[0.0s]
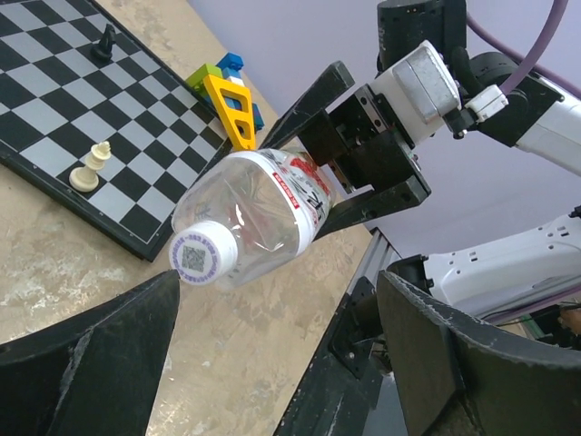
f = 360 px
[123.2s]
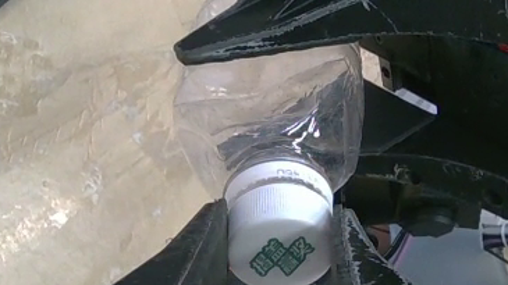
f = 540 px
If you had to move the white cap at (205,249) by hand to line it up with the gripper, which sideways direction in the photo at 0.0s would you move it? right
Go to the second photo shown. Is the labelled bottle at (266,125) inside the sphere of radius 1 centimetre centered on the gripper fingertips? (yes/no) no
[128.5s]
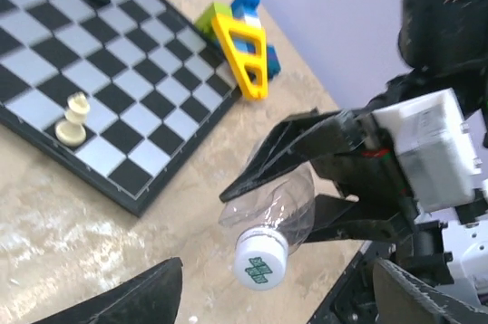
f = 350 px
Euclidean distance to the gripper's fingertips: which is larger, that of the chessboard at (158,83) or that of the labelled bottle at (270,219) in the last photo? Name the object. chessboard
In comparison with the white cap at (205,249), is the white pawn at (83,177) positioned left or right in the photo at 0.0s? left
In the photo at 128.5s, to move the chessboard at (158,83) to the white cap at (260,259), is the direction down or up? down
